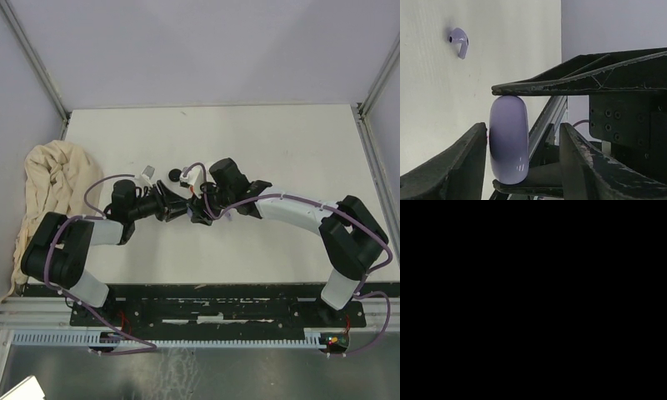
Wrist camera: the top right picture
[INFO] the lilac earbud located at (458, 36) camera distance: 257 mm
[INFO] the spot at (628, 100) depth: 184 mm
[INFO] camera range to the spot at (662, 126): 167 mm
[INFO] the lilac earbud located at (458, 36) → the spot at (523, 107) length: 135 mm
[INFO] depth reading for the spot at (658, 115): 168 mm
